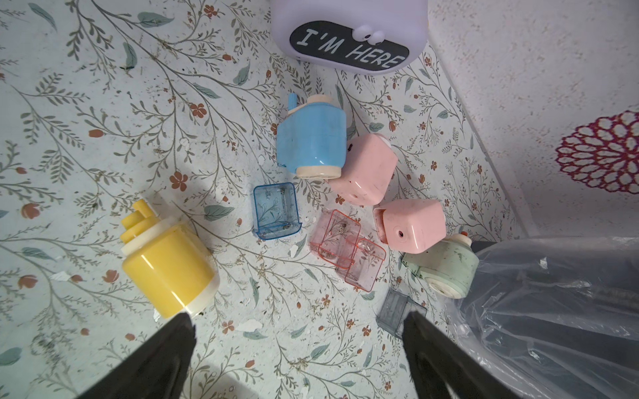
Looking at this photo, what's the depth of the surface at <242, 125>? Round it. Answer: ~0.27m
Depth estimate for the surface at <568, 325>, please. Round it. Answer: ~0.27m
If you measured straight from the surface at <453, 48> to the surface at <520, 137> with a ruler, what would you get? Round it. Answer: ~0.22m
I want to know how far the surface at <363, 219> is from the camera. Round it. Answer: ~0.34m
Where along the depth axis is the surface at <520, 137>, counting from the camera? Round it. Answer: ~0.46m
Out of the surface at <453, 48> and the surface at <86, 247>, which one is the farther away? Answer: the surface at <453, 48>
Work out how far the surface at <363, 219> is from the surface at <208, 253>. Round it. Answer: ~0.22m
